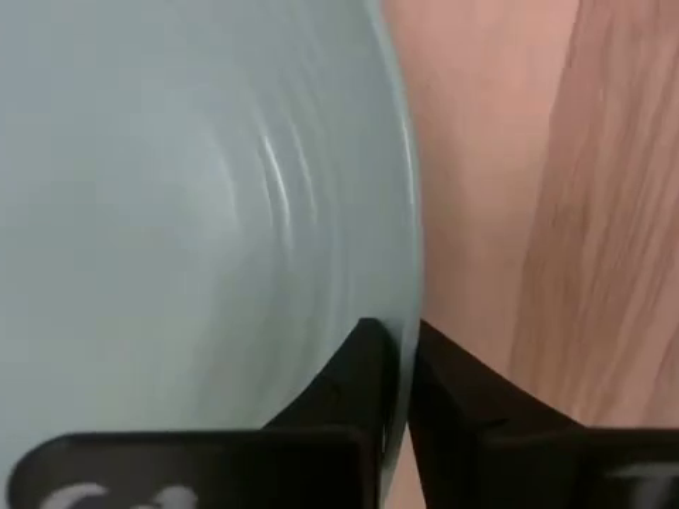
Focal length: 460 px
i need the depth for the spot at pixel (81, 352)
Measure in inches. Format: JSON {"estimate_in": 5.3}
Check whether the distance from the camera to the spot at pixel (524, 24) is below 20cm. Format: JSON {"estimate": true}
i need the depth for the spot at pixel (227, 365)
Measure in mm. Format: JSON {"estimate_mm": 129}
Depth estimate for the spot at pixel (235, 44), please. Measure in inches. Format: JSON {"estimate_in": 4.5}
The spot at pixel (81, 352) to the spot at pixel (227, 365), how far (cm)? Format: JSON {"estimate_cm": 4.5}
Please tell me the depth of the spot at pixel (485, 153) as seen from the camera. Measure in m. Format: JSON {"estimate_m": 0.115}
